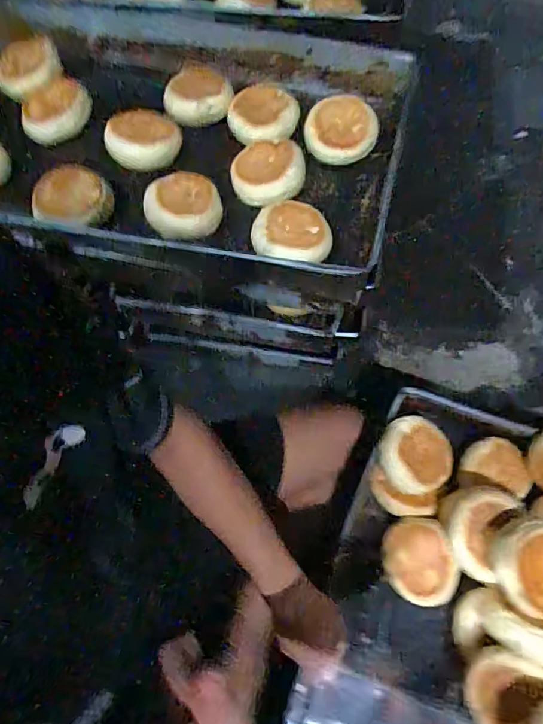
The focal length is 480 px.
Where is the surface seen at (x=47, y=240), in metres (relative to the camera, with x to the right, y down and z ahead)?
(-0.278, -0.151, 0.595)

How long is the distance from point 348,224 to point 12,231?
43.1 centimetres

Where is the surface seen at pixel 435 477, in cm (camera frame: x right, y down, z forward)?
(20.5, 14.5, 60.1)

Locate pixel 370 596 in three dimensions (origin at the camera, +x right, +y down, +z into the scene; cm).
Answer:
(12.2, 29.0, 59.2)

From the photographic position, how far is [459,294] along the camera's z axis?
827 mm

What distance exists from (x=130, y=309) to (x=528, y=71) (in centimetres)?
59.1

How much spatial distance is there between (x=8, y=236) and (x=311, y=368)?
20.42 inches

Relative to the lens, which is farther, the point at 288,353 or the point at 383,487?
the point at 288,353

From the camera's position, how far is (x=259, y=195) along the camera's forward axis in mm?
616

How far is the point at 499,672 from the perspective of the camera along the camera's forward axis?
1.593ft

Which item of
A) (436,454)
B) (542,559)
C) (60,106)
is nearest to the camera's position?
(542,559)

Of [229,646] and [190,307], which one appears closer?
[229,646]

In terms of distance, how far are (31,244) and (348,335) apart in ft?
1.568

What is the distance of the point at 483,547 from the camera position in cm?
52.1

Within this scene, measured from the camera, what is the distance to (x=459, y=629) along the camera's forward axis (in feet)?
1.755

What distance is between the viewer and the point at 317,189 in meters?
0.672

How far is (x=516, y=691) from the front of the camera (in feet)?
1.552

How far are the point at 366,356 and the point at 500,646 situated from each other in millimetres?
489

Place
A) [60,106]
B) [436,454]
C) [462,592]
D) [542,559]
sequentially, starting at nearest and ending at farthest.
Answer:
1. [542,559]
2. [462,592]
3. [436,454]
4. [60,106]

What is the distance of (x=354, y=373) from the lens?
88.8cm

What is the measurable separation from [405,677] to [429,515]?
0.182 m

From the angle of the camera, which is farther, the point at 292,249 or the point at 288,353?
the point at 288,353

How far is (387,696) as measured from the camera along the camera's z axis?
0.528 meters
